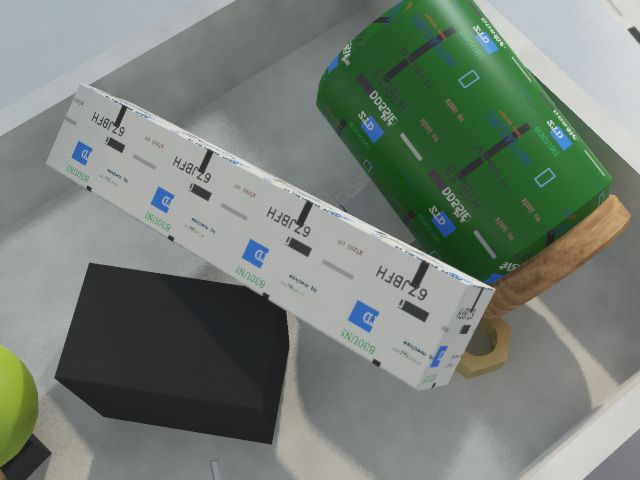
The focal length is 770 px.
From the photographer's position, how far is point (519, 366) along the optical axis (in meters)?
0.403

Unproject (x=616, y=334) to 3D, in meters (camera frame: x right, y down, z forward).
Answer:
(0.159, 0.051, 0.411)

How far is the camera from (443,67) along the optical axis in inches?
12.75

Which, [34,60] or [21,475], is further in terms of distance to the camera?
[34,60]

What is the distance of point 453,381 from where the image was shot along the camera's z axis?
39.9 cm

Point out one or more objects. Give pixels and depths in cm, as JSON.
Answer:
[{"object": "jar", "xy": [470, 149], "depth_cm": 32.1}]

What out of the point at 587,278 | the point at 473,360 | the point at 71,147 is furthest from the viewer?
the point at 587,278

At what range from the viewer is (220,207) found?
0.315 meters

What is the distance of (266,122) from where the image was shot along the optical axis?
46.3 centimetres

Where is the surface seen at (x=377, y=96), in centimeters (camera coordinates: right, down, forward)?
(2.5, -6.2, 33.2)

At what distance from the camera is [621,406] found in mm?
323

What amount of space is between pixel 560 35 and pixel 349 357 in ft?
0.838

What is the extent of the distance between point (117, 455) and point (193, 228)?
0.450ft

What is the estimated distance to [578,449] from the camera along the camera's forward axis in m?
0.315

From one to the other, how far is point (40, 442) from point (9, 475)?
2.5 cm

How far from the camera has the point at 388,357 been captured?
27.6cm

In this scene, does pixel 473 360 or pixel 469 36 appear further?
pixel 473 360

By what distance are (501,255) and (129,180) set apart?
6.47 inches
